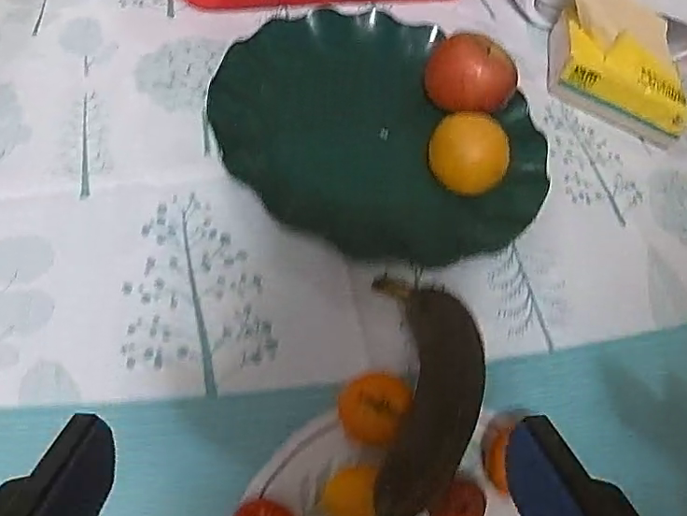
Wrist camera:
Which side edge, right or left, would the orange at (469, 145) leave the frame through if it took the longest horizontal path out? Format: JSON
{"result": "left"}
If the robot turns its camera a little to the right, does the orange at (469, 145) move toward the middle of the view? Format: JSON
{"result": "yes"}
